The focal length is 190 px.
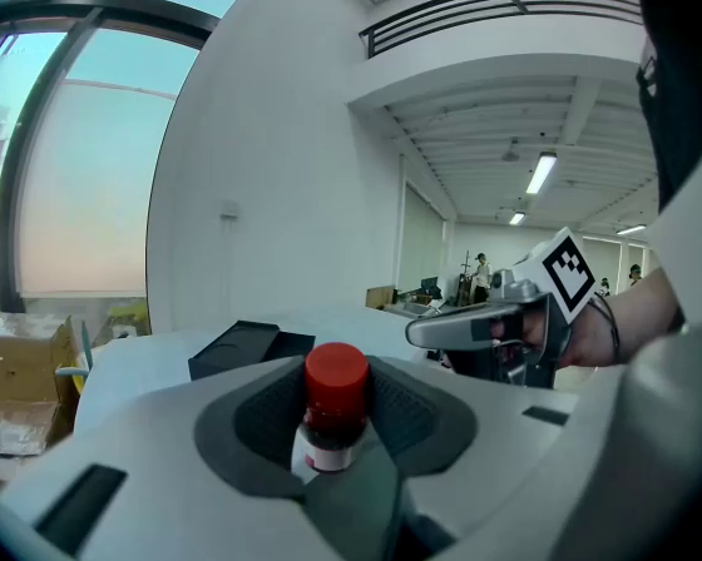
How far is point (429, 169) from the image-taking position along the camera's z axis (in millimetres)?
2747

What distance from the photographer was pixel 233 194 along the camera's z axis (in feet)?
2.570

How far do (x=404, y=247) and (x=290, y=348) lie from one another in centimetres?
262.1

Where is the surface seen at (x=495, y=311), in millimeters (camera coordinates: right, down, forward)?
(122, 27, 140)

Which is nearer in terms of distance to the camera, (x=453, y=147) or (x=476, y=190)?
(x=453, y=147)

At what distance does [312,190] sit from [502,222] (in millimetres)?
5168

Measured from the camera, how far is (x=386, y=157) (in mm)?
1855

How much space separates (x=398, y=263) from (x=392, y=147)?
4.705 feet

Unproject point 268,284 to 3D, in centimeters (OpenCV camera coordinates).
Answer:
(-47.4, 3.0, 103.5)

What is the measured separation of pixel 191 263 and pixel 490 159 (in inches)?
137.35

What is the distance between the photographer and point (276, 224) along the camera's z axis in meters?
1.010

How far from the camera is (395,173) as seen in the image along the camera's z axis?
205.6 cm

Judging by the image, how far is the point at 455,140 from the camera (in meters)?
1.887

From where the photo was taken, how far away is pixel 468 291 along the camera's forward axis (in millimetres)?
4332

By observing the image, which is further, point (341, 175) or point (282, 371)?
point (341, 175)

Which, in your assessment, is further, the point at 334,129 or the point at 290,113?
the point at 334,129

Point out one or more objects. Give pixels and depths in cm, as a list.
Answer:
- small red-capped bottle [335,411]: 8.8 cm

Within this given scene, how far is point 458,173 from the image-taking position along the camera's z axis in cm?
276.1
